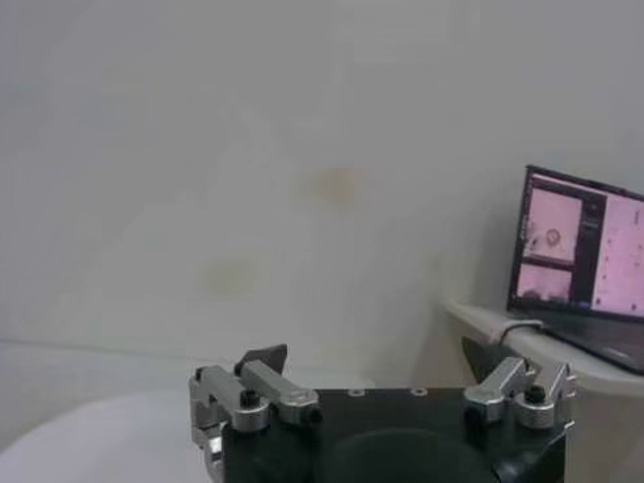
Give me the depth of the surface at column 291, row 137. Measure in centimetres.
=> ~71.4 cm.
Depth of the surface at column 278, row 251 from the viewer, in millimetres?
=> ~726 mm.
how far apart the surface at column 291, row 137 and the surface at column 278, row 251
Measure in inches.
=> ~7.4 in.
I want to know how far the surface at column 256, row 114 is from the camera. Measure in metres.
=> ~0.704 m.
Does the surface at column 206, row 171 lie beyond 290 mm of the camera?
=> Yes.
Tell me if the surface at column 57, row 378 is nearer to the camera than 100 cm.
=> Yes.
